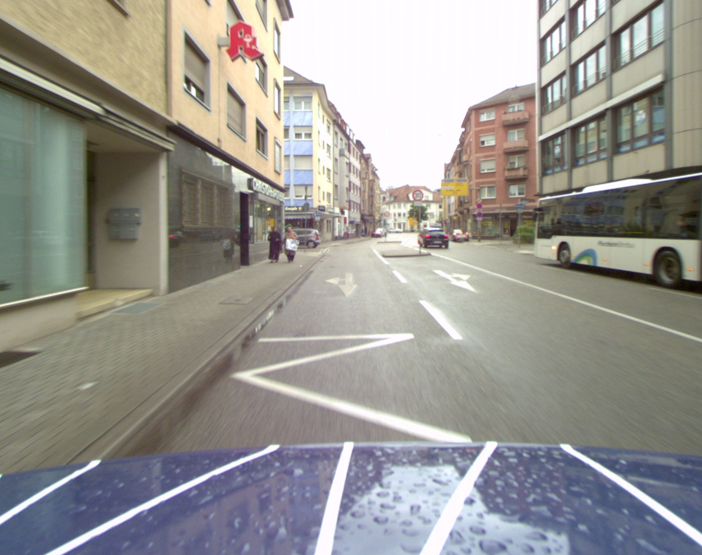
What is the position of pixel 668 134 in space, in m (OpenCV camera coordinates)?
(11.62, -5.24, 15.05)

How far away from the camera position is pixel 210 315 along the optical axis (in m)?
7.96

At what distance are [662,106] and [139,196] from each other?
2121 centimetres

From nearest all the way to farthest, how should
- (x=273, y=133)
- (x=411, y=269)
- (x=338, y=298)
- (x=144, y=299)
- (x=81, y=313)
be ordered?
(x=81, y=313)
(x=144, y=299)
(x=338, y=298)
(x=411, y=269)
(x=273, y=133)

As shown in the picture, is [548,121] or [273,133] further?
[548,121]

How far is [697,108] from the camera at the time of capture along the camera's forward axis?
46.1ft

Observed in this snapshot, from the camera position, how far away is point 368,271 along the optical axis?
1553 cm

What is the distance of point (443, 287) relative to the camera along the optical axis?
11444 millimetres

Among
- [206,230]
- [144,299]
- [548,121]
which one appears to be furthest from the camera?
[548,121]

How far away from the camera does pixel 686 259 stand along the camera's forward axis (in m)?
9.88

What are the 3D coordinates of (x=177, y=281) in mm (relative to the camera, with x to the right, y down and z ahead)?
(-4015, 65, 9767)

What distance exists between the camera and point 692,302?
9305mm

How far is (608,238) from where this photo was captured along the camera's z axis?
13049mm

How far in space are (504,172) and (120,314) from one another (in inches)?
1939

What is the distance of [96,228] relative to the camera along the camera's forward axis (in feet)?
28.9

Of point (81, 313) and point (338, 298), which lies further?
point (338, 298)

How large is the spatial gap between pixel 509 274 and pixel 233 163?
966 cm

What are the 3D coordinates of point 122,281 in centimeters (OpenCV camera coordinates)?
(-486, 6, 899)

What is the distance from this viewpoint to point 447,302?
9186 millimetres

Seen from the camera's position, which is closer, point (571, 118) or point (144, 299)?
point (144, 299)

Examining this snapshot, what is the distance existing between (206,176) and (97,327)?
5.93 metres

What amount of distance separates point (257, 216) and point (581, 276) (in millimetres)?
12072

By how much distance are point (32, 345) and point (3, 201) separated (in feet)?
6.25
